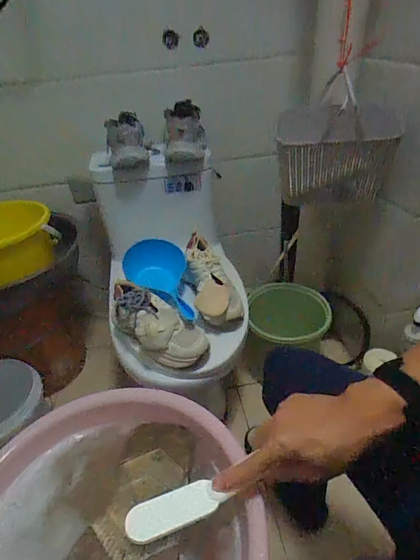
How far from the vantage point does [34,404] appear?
3.885 feet

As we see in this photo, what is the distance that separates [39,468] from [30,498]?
3.6 centimetres

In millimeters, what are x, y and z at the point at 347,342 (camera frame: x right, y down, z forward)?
(458, 207, 1187)

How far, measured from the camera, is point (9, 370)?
1.153m

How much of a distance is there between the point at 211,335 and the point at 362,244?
542 mm

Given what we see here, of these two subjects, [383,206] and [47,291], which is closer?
[383,206]

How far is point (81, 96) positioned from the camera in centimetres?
100.9

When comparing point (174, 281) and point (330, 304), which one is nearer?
point (174, 281)

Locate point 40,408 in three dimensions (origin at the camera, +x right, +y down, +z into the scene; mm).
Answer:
(-564, 427, 1185)

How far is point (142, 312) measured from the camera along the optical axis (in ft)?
2.631

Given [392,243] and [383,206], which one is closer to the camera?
[383,206]

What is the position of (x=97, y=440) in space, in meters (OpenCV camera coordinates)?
(-0.164, 0.233, 0.519)

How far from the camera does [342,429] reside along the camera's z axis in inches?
14.49

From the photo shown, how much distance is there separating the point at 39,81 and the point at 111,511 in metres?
1.061

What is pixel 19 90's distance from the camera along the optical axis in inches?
39.74

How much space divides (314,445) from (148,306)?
0.512m

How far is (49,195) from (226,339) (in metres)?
0.789

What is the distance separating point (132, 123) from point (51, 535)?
0.961 m

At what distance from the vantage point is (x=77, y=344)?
1.269 metres

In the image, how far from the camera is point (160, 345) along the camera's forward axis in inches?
30.30

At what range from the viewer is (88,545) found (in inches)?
14.68

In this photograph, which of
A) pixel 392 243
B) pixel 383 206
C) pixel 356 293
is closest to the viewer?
pixel 383 206

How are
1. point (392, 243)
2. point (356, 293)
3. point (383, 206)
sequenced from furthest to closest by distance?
point (356, 293)
point (392, 243)
point (383, 206)
